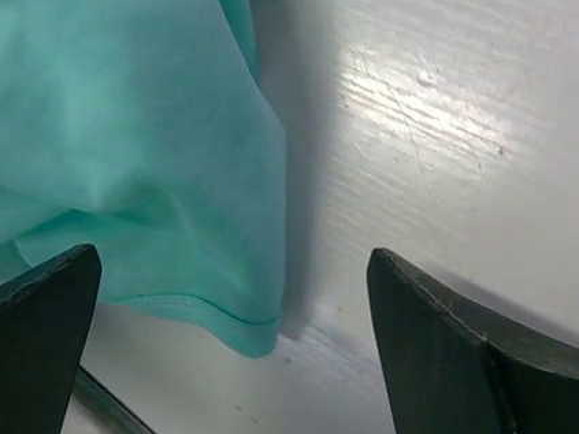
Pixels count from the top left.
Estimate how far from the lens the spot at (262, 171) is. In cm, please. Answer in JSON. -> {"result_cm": 16.9}
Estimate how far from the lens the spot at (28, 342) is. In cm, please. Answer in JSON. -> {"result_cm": 10.2}
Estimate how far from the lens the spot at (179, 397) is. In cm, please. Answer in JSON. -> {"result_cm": 21.7}
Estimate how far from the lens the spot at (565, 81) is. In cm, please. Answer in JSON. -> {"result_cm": 16.0}
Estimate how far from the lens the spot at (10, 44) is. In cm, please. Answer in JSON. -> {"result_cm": 14.7}
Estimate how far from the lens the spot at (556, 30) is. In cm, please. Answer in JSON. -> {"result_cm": 16.1}
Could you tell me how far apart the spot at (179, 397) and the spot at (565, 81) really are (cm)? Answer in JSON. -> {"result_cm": 17.7}
